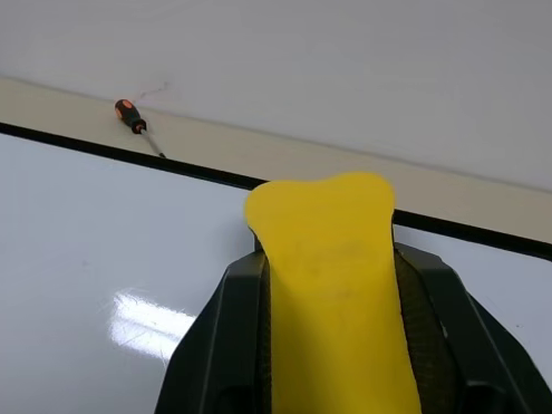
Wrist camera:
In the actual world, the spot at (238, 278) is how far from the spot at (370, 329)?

29 millimeters

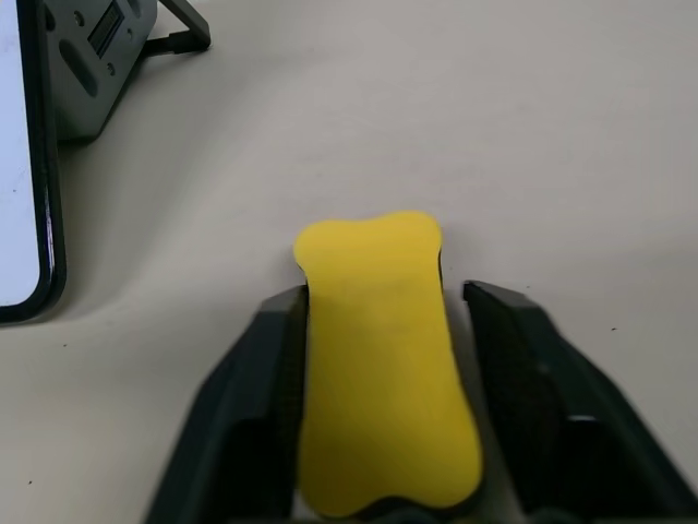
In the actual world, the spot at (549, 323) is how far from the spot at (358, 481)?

44 millimeters

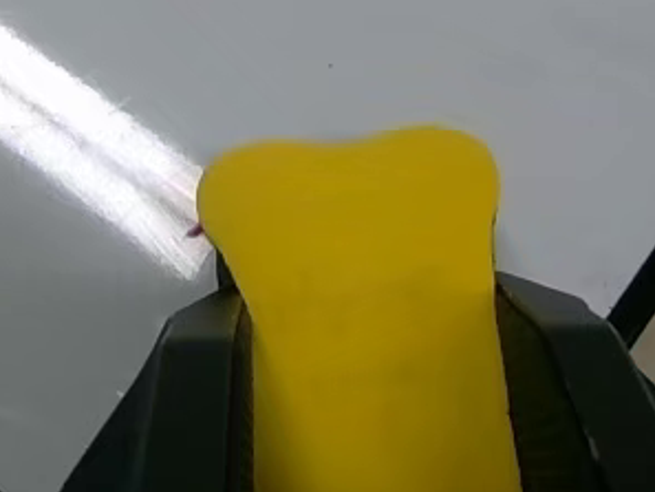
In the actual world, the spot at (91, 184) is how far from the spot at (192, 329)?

35 millimeters

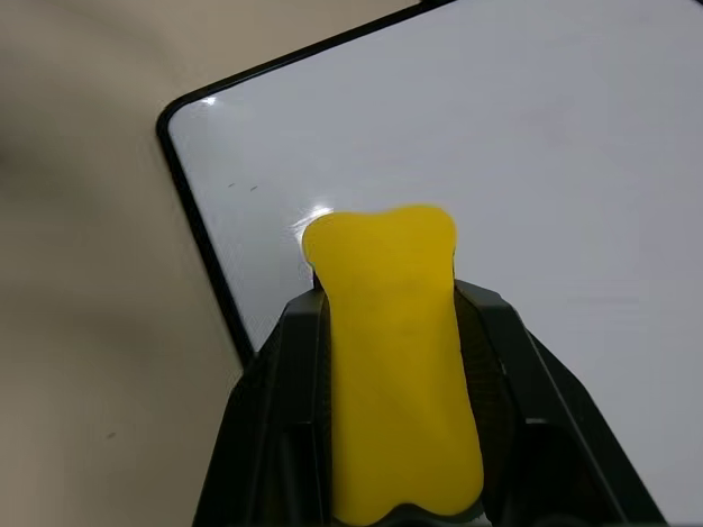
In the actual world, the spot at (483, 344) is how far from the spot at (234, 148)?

103 millimeters

